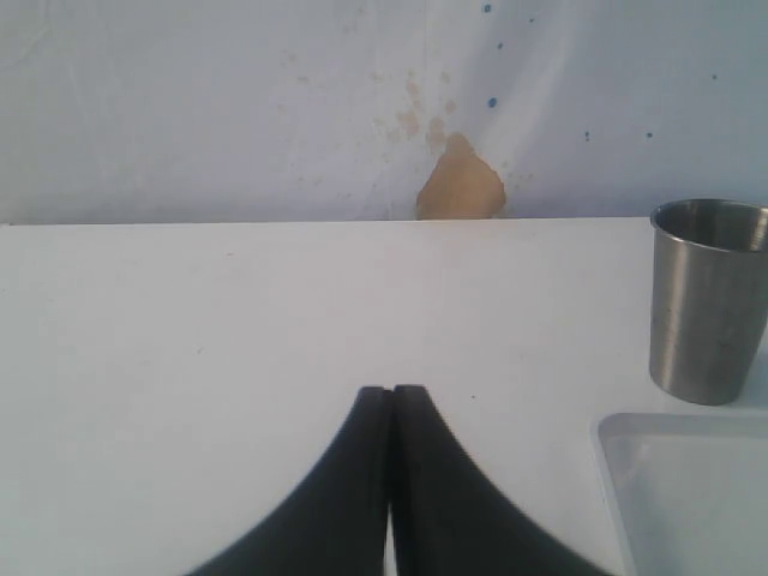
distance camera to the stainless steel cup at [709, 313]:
0.37 metres.
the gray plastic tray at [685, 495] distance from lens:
0.34 metres.
